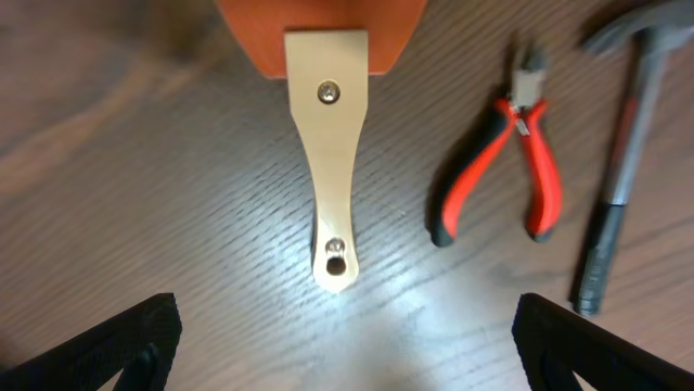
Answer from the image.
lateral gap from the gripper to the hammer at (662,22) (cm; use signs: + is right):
14.4
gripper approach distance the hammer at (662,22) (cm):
10.6
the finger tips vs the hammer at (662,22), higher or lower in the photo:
lower
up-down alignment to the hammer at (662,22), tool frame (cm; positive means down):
-7.6
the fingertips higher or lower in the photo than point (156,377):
higher
